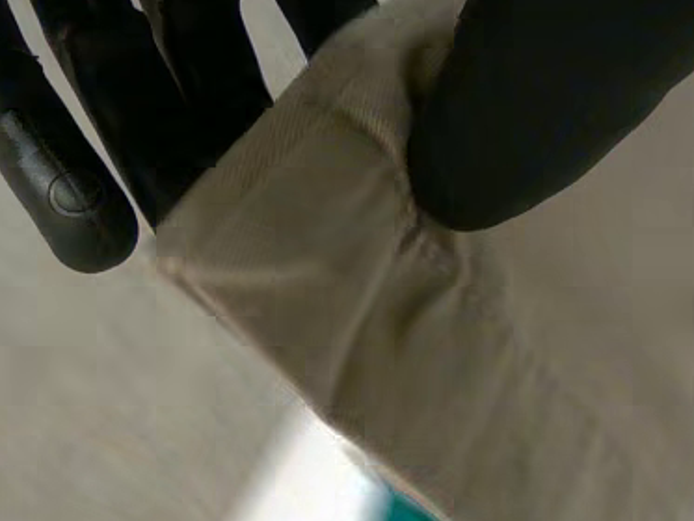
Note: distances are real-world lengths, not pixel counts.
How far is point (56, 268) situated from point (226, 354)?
18.4cm

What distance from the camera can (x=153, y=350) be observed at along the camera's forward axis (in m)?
0.70

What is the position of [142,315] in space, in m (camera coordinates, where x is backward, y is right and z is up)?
(-0.691, -0.198, -0.053)

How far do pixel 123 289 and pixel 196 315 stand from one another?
0.246 feet

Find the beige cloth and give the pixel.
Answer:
[482, 367]

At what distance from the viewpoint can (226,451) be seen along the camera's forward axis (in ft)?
2.38

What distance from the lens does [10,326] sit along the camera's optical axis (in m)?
0.64

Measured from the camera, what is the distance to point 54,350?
658 millimetres

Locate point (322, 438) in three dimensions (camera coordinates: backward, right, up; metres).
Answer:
(-0.718, -0.025, -0.175)

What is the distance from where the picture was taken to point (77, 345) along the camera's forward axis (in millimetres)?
667

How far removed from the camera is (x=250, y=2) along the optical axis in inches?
28.38

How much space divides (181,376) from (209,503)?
13.2 centimetres

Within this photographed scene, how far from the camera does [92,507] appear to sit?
0.68 m

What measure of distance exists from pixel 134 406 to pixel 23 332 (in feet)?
0.42

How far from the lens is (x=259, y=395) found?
29.08 inches
